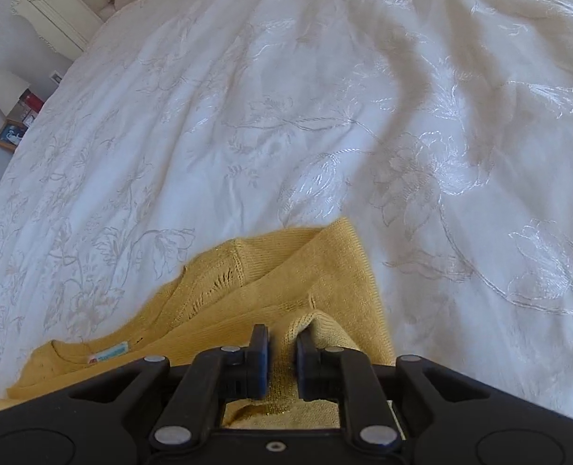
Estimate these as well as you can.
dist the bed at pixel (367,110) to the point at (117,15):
1.200 metres
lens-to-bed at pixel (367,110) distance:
0.260 metres
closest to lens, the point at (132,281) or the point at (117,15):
the point at (132,281)
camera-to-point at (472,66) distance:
0.230 metres
